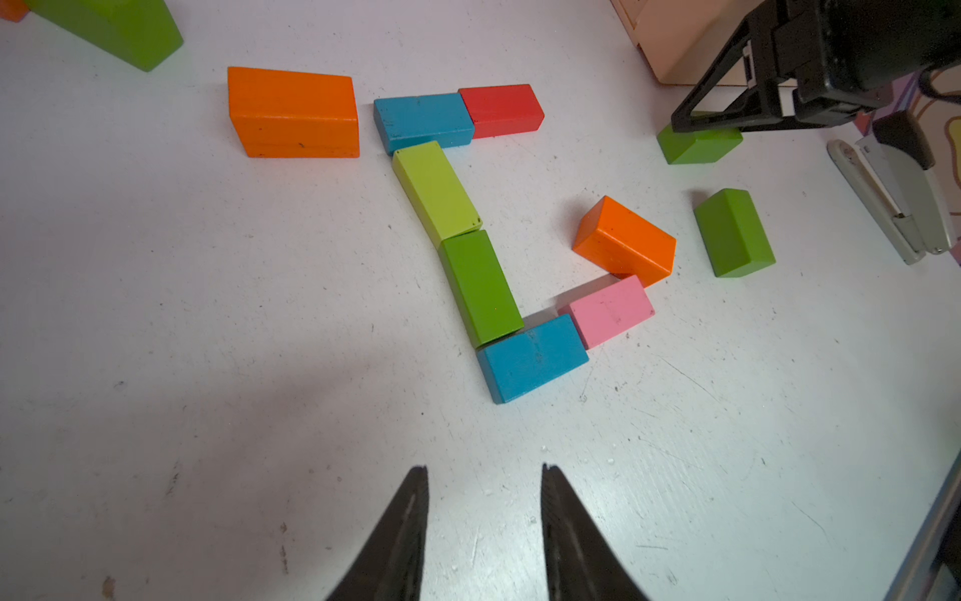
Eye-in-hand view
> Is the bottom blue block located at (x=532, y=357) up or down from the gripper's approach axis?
Down
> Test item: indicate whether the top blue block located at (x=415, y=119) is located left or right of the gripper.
Left
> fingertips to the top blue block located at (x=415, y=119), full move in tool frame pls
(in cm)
Left 4.2cm, up 8.5cm, forward 17.4cm
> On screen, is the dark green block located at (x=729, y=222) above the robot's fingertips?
Yes
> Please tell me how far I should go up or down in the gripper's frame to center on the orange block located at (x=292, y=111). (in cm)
Up 8.9cm
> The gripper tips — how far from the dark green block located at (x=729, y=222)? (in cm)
27.4cm
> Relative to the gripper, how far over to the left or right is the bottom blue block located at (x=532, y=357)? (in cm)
Right 2.8cm
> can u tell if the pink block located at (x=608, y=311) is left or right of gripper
Right
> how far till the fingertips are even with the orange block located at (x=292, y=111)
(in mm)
131mm
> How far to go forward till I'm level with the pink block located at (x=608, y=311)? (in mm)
121mm
